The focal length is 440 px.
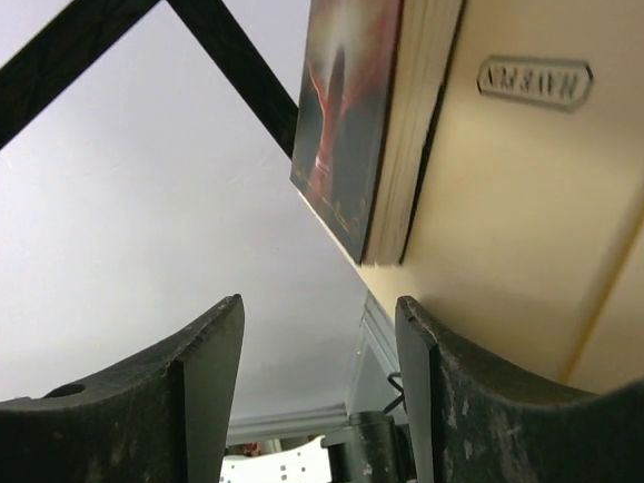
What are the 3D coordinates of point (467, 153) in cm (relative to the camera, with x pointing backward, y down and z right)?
(-12.5, -2.6, 4.2)

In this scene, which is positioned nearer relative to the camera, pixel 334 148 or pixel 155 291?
pixel 334 148

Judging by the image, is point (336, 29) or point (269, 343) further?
point (269, 343)

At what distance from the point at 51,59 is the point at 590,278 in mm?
271

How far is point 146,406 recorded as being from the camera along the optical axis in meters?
0.074

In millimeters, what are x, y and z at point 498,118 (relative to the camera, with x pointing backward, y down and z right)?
(-113, -32, 46)

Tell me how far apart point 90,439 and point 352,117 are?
14.4 cm

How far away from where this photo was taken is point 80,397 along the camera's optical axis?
0.069 metres

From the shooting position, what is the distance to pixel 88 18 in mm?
234

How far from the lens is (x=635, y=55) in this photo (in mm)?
77

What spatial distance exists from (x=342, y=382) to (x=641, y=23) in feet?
2.683

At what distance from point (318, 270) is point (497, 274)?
1.956 ft

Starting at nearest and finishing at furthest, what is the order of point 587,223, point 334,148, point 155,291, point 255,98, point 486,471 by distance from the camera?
point 486,471 < point 587,223 < point 334,148 < point 255,98 < point 155,291

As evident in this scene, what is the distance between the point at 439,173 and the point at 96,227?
55.0 centimetres

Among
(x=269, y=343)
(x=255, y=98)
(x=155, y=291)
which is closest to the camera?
(x=255, y=98)

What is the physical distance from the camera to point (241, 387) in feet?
2.528

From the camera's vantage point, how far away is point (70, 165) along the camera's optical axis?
1.754ft

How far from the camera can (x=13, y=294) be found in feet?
1.927

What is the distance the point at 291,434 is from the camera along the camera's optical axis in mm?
807

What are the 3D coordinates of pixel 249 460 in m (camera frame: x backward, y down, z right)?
(-0.538, 0.272, -0.090)

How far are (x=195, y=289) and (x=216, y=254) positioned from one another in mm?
67

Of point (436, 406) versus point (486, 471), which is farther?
point (436, 406)

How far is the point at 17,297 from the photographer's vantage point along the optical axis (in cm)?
59.0
